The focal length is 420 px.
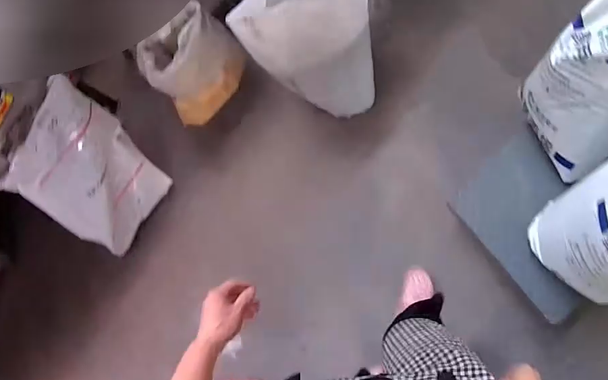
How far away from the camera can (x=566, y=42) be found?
905 mm

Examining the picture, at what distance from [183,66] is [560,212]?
1288mm

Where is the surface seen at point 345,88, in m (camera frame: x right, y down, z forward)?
(0.128, -0.324, 1.295)

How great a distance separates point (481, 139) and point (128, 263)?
4.665ft

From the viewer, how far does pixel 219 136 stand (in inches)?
64.08

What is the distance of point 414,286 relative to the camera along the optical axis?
1264mm

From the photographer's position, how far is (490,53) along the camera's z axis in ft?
4.97

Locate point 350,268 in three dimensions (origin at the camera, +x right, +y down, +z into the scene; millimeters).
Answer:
(154, 260, 1358)

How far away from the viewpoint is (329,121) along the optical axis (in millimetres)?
1485

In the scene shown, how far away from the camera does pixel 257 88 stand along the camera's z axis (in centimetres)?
161.1

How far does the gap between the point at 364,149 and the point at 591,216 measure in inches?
31.31

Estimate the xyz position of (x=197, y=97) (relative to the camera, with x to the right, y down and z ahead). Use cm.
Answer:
(-41.3, -35.2, 153.2)

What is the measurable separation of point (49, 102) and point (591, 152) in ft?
5.34

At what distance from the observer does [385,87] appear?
1.58m

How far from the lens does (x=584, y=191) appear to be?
0.88 meters

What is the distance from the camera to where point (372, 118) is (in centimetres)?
148.3

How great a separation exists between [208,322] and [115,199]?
1.11 metres

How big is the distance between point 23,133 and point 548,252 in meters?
1.61
